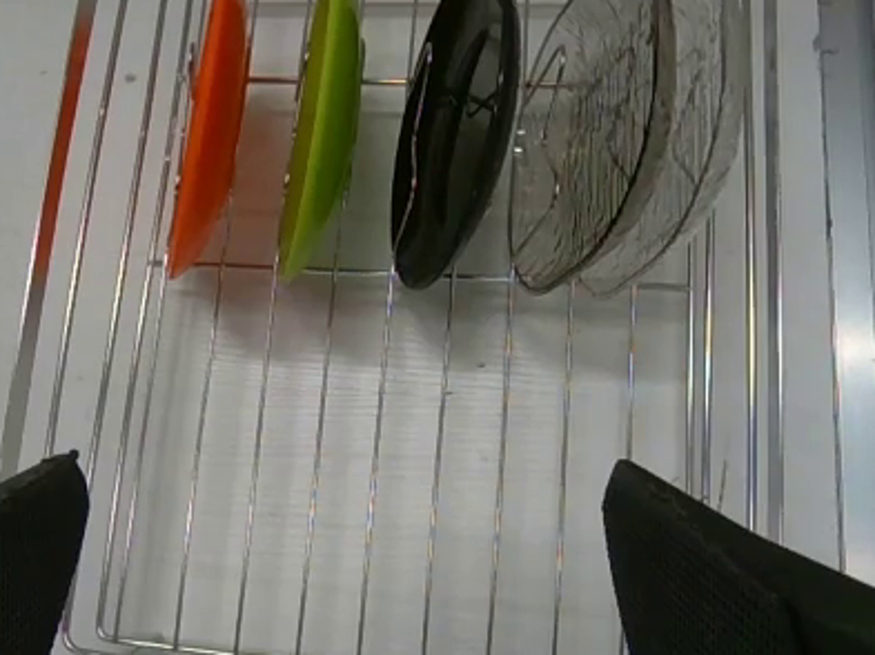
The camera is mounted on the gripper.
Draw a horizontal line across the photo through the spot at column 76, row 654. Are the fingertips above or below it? Above
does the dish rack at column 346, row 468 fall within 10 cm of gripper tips No
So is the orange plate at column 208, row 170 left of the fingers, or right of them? Left
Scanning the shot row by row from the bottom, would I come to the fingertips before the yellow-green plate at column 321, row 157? Yes
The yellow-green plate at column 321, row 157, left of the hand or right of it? Left
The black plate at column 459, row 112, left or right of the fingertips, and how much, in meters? 0.040 m right
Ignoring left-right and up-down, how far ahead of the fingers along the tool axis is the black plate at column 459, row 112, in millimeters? Roughly 251 mm
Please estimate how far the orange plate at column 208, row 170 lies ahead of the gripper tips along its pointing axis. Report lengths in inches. Roughly 8.5 in
